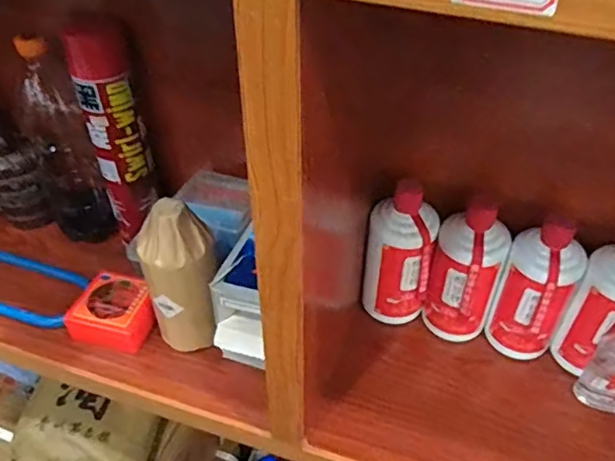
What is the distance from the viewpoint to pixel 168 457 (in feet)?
2.989

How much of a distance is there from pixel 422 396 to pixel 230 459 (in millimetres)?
651

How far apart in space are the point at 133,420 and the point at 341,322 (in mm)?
411

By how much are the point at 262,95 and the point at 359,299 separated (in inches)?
16.04

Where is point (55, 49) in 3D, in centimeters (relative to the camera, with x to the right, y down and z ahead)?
(-28.1, -20.3, 65.0)

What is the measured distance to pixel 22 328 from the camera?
0.692 meters

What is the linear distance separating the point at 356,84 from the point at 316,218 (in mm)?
159

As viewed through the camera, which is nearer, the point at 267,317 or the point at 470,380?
the point at 267,317

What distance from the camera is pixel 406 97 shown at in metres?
0.560

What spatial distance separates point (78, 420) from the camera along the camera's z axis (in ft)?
2.786

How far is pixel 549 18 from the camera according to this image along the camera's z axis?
23.5cm

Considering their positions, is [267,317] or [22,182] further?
[22,182]

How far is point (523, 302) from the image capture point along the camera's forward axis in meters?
0.584

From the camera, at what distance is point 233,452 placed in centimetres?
115.0

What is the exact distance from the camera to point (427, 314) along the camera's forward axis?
0.670 m

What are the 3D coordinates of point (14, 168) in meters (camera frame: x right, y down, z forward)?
(-0.376, -0.079, 0.745)

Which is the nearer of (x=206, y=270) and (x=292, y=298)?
(x=292, y=298)

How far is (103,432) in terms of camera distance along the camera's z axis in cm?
85.0

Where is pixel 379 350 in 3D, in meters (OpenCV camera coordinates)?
(0.085, 0.141, 0.660)

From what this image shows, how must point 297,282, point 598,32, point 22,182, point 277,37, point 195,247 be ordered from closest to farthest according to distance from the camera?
point 598,32 → point 277,37 → point 297,282 → point 195,247 → point 22,182

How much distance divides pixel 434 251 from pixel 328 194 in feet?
0.432

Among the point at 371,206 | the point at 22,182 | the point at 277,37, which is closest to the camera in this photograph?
the point at 277,37

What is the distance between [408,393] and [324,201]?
9.32 inches
